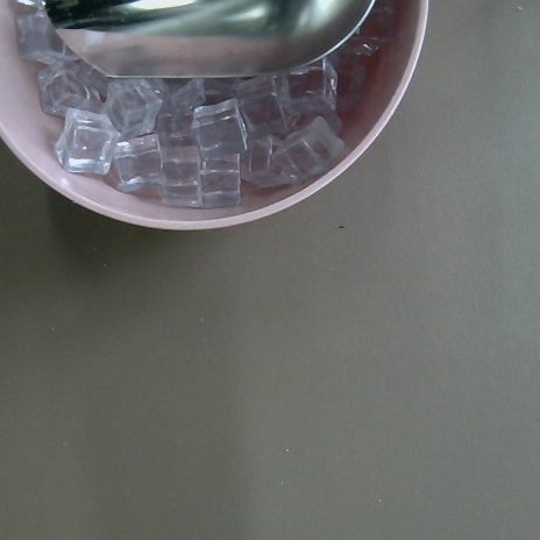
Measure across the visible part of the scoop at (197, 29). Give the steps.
Real size ≈ 13.3 cm
Edges: (57, 29), (355, 29)
Size in the image = 355 - 57 = 298 px
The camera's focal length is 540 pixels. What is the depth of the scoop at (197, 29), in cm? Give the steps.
Distance from the camera = focal length · real size / size in the image = 540 · 13.3 / 298 = 24.1 cm
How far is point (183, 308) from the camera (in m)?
0.32
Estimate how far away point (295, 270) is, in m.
0.32
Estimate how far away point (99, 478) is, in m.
0.32
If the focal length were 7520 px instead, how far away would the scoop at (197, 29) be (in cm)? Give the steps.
Distance from the camera = focal length · real size / size in the image = 7520 · 13.3 / 298 = 335.6 cm
